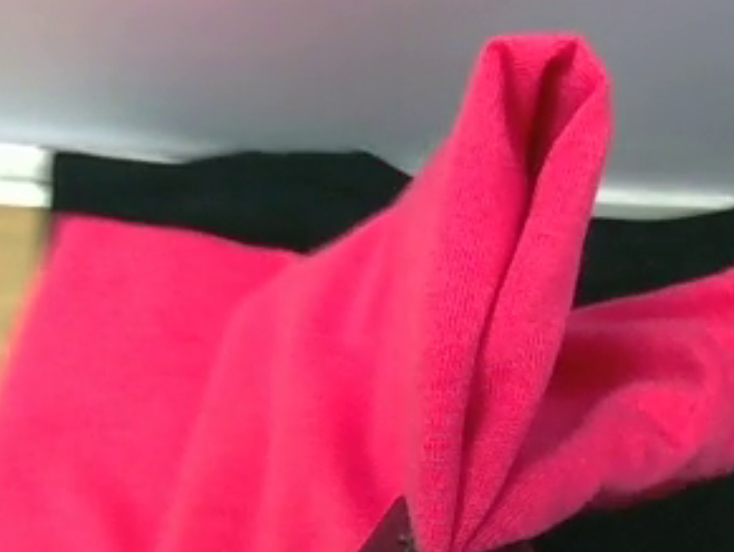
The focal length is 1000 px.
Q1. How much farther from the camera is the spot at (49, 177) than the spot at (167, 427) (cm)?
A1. 4.5 cm farther.

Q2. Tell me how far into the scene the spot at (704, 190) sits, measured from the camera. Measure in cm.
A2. I'd estimate 30.8 cm.

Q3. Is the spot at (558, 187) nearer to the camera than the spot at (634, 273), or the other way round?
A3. The spot at (558, 187), I think.

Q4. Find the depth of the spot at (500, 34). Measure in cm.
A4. It's 23.7 cm away.

